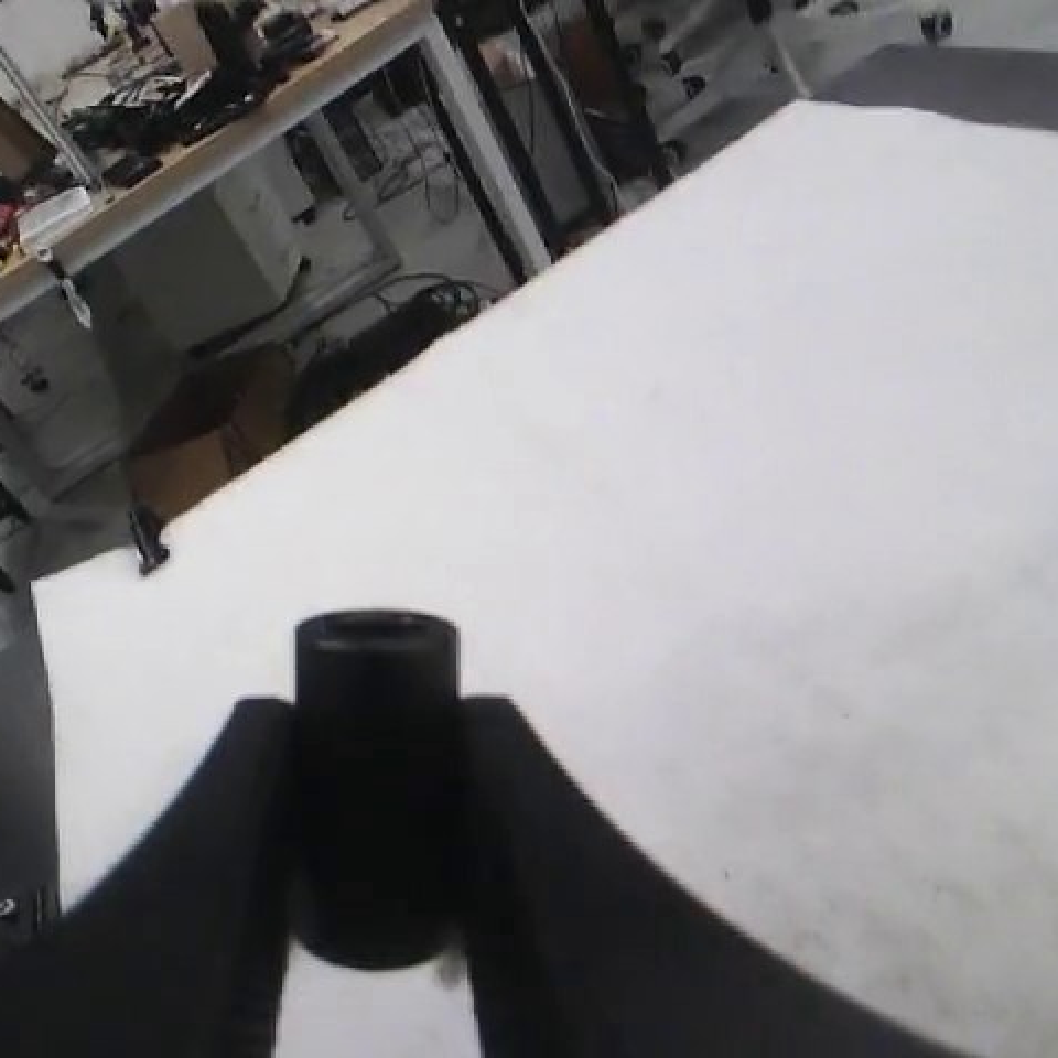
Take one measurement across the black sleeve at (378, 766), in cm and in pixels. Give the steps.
Real size ≈ 3.5 cm
Endpoints: (376, 611), (382, 968)
Size in pixels = √((382 − 376)² + (968 − 611)²) = 357 px
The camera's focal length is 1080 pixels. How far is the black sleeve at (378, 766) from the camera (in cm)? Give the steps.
Depth = focal length × real size / size in pixels = 1080 × 3.5 / 357 = 10.6 cm
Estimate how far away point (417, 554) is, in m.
0.547
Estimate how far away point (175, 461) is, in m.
2.181
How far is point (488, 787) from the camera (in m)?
0.097
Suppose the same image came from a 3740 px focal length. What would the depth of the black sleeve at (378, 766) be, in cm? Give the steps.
Depth = focal length × real size / size in pixels = 3740 × 3.5 / 357 = 36.7 cm
